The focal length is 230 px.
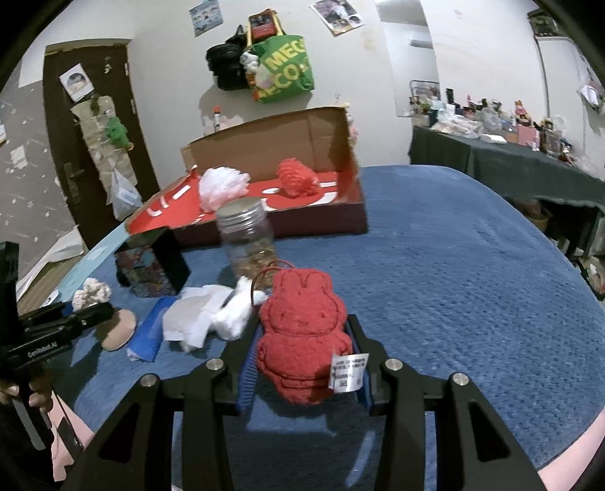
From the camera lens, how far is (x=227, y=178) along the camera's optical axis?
0.361 meters

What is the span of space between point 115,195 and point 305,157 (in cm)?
129.1

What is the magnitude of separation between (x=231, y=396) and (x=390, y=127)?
56.33 inches

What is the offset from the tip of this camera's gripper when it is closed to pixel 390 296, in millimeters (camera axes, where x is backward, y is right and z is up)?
(-43, 67, 10)

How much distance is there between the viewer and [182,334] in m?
0.145

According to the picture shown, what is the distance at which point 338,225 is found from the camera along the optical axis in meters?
0.246

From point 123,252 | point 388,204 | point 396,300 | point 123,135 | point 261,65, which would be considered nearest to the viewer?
point 396,300

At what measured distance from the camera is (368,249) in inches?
8.87

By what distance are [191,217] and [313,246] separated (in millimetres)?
271

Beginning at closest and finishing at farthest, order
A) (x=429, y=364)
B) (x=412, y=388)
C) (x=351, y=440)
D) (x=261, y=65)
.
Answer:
(x=412, y=388), (x=351, y=440), (x=429, y=364), (x=261, y=65)

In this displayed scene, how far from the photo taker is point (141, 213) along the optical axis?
0.319 m

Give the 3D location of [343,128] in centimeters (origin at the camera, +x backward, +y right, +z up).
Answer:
(-39.0, 7.9, 25.8)

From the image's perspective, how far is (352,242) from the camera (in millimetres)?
241

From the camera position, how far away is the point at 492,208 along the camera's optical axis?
0.250 m

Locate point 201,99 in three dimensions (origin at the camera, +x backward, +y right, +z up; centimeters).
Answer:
(-110.3, -64.7, 104.2)

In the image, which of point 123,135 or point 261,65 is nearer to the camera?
point 261,65

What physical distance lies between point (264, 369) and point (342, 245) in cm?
17.2

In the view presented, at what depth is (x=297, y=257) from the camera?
0.770 ft

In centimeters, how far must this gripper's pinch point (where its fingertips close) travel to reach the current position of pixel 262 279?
7.7

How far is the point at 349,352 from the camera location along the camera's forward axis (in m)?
0.091

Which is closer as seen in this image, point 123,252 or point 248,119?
point 123,252

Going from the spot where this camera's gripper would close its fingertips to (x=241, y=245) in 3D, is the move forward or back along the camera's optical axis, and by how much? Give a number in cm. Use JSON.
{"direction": "forward", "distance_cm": 4.6}

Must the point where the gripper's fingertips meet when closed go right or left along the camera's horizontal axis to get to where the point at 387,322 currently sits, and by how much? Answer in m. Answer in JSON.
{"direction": "right", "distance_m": 0.058}

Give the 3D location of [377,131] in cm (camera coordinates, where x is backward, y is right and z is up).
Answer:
(-113.7, 42.7, 75.8)

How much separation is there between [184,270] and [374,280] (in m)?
0.200

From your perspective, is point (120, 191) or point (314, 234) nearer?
point (314, 234)

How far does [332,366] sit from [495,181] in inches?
35.52
